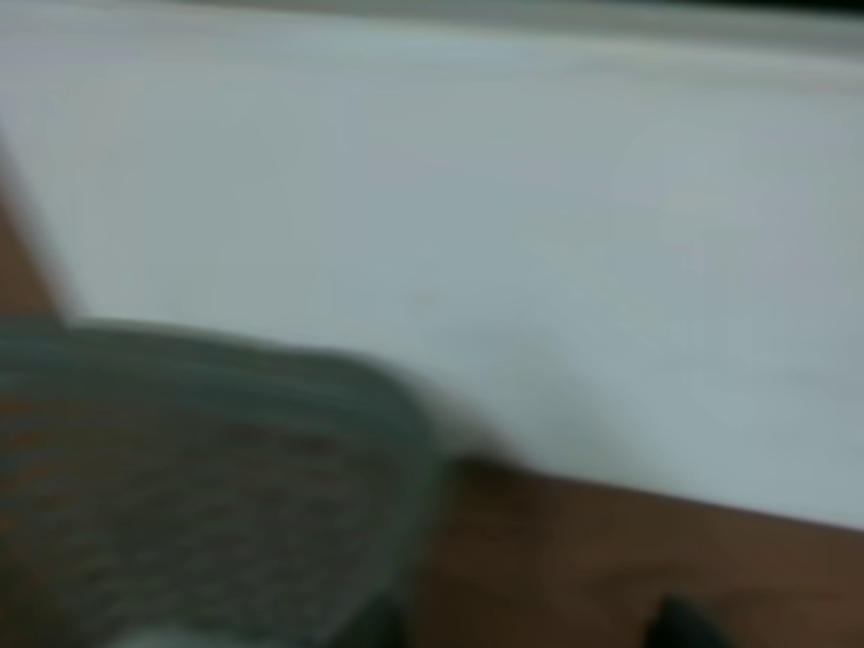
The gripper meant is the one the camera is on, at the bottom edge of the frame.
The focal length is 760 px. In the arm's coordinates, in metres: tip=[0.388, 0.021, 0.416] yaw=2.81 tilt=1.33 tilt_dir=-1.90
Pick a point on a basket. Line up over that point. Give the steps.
Basket: at (192, 376)
Spot straight below the gripper: below the image
Gap right in the image ≈ -0.160 m
Gap up in the image ≈ 0.224 m
Image right, in the arm's axes = (cos(yaw), sin(yaw)) = (cos(2.81), sin(2.81)) = (-0.946, 0.326)
Image up, in the arm's axes = (-sin(yaw), cos(yaw)) = (-0.326, -0.946)
Move = gap right × image right + gap up × image up = -0.160 × (-0.946, 0.326) + 0.224 × (-0.326, -0.946) = (0.078, -0.264) m
New position = tip + move = (0.388, 0.021) + (0.078, -0.264) = (0.466, -0.243) m
Length of the move = √(0.078² + (-0.264)²) = 0.275 m
Lined up before the move (within 0.02 m)? 0.275 ≥ 0.02, so no
